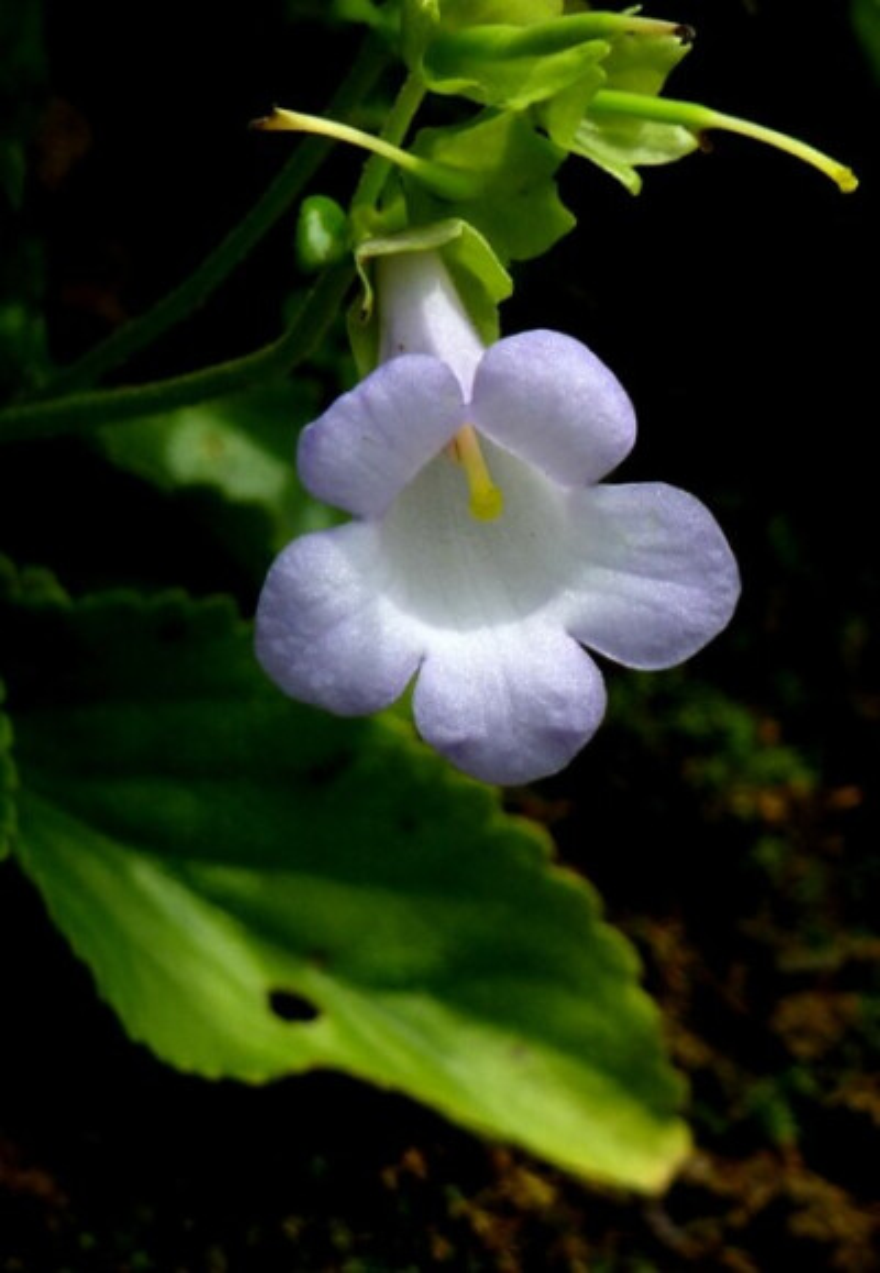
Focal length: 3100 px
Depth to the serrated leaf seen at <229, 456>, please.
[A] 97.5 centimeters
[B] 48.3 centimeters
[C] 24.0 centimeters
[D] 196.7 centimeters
C
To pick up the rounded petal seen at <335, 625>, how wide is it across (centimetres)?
1.1 centimeters
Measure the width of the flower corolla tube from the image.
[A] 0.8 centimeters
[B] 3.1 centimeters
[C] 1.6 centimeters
B
